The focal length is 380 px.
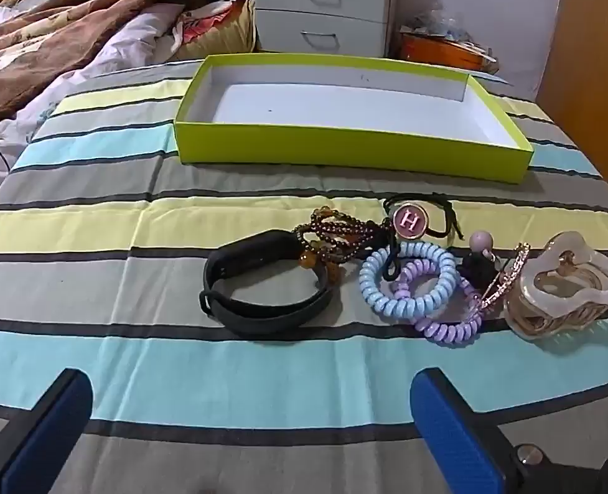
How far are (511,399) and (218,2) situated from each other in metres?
1.204

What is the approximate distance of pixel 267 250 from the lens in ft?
0.664

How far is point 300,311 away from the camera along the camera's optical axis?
0.175 meters

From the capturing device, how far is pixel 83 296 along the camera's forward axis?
0.184m

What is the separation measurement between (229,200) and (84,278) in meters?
0.103

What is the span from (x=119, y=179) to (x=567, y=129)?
1225 mm

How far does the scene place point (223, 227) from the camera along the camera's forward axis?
22.6 centimetres

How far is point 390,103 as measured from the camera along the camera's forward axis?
0.351 metres

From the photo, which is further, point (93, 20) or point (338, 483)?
point (93, 20)

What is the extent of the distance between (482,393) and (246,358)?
117 millimetres

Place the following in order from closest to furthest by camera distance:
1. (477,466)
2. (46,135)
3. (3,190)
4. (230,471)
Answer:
(477,466) → (230,471) → (3,190) → (46,135)

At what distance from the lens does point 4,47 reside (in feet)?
2.691

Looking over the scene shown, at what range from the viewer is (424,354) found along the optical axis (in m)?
0.177

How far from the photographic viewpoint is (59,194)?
0.241m

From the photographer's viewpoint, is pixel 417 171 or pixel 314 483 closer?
pixel 314 483

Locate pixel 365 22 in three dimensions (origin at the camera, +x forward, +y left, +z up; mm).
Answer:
(922, -190, 617)

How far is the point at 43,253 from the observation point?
202mm

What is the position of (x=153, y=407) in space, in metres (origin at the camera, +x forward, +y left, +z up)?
(0.149, 0.065, -0.071)

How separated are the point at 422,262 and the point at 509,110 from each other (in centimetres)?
30.2

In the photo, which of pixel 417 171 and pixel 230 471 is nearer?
pixel 230 471

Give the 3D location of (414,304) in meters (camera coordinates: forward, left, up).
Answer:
(0.180, -0.054, -0.027)

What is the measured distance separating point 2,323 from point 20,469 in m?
0.158

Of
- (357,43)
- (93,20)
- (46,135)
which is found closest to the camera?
(46,135)
